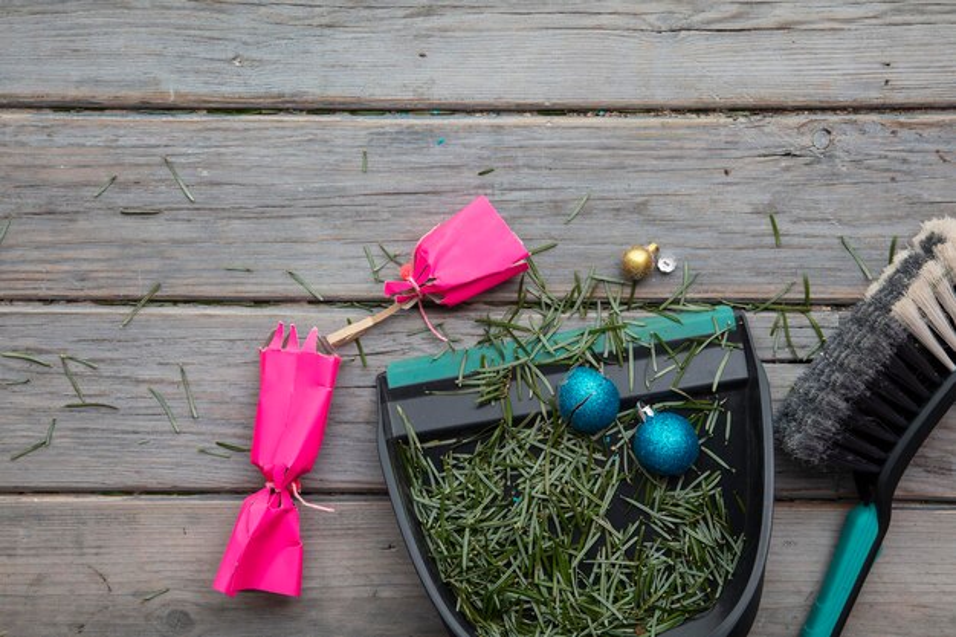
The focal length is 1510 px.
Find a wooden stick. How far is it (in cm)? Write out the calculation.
Position in the image: (365, 324)
Edges: (329, 342), (417, 300)
Apparent span = √((417 - 329)² + (342 - 300)²) = 98 px
Physical span ≈ 6.1 cm
Depth = focal length × physical span / apparent span = 1510 × 6.1 / 98 = 94.0 cm
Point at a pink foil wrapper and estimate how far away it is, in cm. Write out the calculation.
Position in the image: (280, 466)
Edges: (255, 588), (313, 329)
Apparent span = √((313 - 255)² + (588 - 329)²) = 265 px
Physical span ≈ 16.4 cm
Depth = focal length × physical span / apparent span = 1510 × 16.4 / 265 = 93.4 cm
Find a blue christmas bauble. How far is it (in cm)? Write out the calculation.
Position in the image: (588, 400)
Edges: (568, 371), (605, 426)
Apparent span = √((605 - 568)² + (426 - 371)²) = 66 px
Physical span ≈ 3.9 cm
Depth = focal length × physical span / apparent span = 1510 × 3.9 / 66 = 89.2 cm
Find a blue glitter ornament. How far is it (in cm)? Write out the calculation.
Position in the image: (665, 442)
Edges: (640, 410), (689, 468)
Apparent span = √((689 - 640)² + (468 - 410)²) = 76 px
Physical span ≈ 4.5 cm
Depth = focal length × physical span / apparent span = 1510 × 4.5 / 76 = 89.4 cm
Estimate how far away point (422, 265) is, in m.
0.932
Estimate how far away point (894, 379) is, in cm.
90.4
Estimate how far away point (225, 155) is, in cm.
96.0
